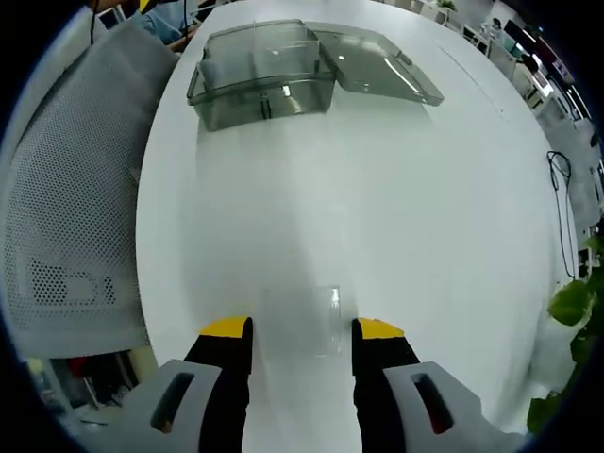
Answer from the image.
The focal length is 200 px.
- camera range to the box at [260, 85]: 11 centimeters
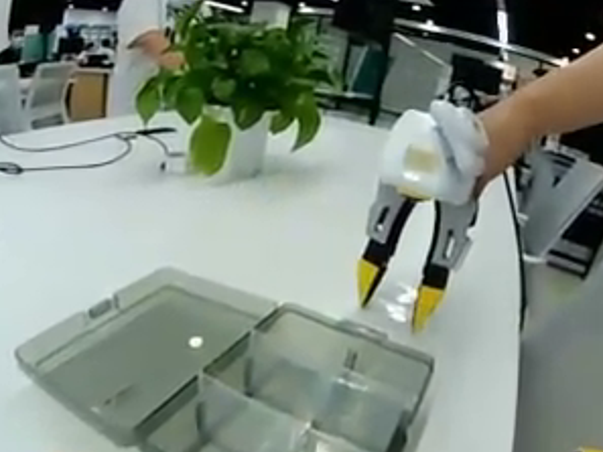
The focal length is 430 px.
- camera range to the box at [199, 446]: 22 centimeters
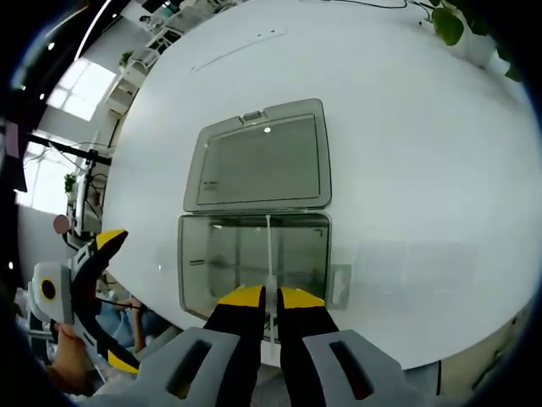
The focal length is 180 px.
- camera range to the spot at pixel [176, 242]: 25 centimeters
